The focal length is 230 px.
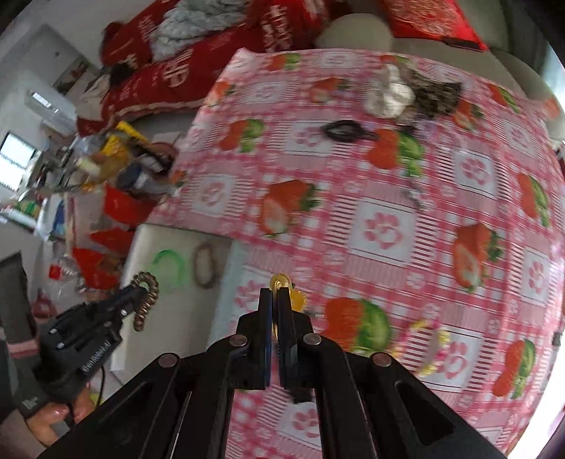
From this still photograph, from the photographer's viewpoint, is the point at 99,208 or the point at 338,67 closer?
the point at 338,67

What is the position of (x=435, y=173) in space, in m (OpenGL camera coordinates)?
(0.203, 0.075, -0.244)

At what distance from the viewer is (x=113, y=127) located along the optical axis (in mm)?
1670

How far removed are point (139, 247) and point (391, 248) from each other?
387 millimetres

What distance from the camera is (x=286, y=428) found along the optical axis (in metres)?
0.197

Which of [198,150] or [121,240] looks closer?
[198,150]

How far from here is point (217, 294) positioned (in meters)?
0.280

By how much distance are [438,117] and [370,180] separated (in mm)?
180

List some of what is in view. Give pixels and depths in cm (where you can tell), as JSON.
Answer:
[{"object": "yellow-and-pink beaded bracelet", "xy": [430, 349]}, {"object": "dark scrunchie", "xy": [436, 94], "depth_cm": 24.4}, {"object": "white scrunchie", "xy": [388, 94], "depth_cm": 26.2}, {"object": "black hair tie", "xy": [346, 131]}, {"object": "thin gold bracelet", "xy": [282, 283]}]

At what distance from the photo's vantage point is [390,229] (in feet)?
0.800

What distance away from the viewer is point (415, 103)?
0.900 feet

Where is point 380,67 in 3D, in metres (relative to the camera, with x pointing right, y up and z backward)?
(0.199, 0.325, -0.338)

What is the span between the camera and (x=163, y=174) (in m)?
0.721

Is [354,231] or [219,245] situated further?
[219,245]

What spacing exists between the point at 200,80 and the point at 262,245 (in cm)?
121.3

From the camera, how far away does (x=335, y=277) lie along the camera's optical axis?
24.7cm

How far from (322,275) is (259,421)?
0.208 metres

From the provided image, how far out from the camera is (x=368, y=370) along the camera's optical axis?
0.064m
